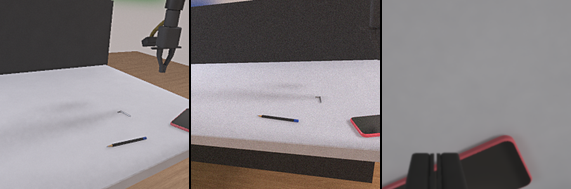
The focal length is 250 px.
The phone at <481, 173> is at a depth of 26.1 cm.
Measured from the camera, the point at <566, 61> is 22.7 cm away.
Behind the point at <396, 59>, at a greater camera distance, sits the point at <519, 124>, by 5.3 cm.
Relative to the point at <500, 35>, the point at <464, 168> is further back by 4.9 cm.
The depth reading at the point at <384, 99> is 21.0 cm.
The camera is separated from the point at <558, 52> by 22.1 cm.
